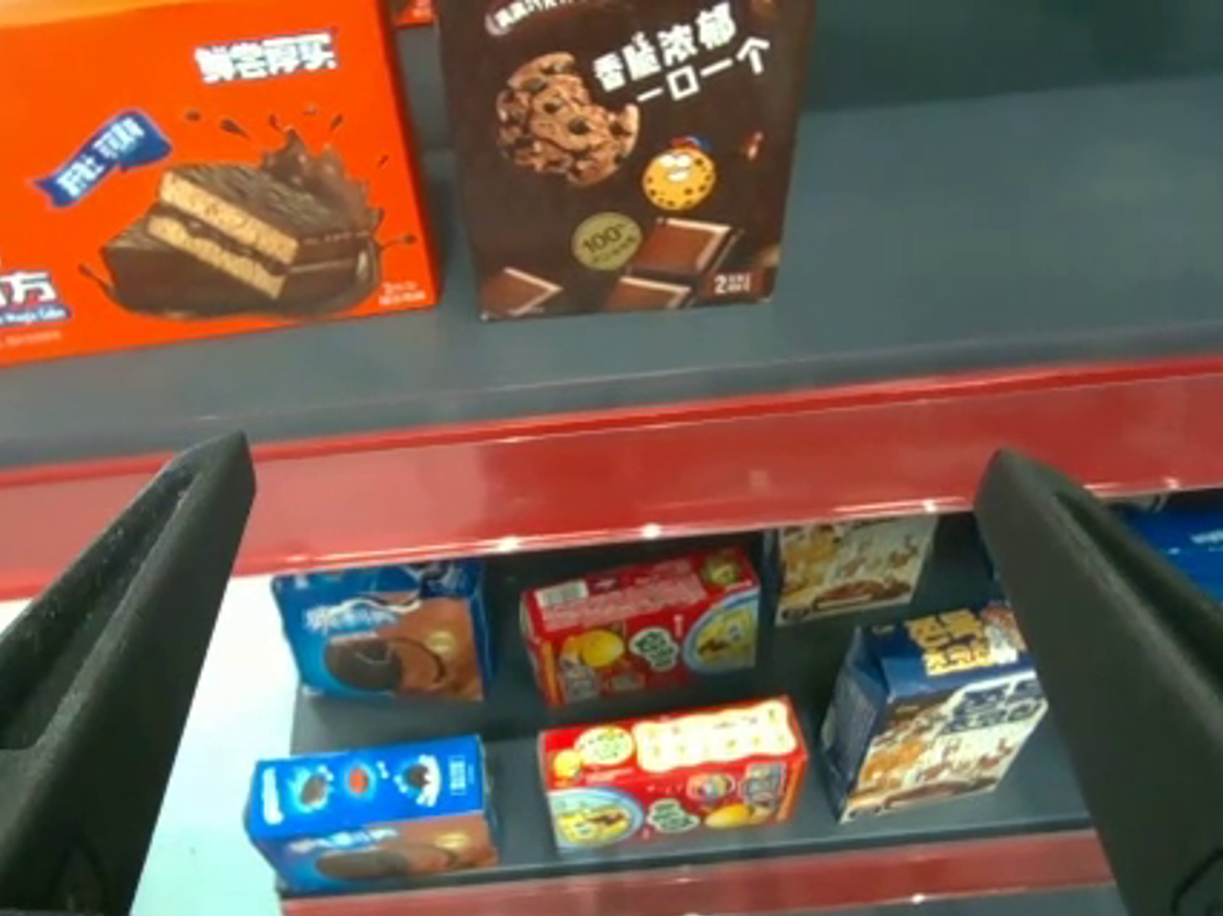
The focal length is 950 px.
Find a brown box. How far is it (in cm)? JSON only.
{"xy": [627, 99], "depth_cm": 15.4}
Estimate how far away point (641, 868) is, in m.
0.418
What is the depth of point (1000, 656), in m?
0.349
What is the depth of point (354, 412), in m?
0.181
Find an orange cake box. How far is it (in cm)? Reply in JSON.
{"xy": [64, 176], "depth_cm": 16.5}
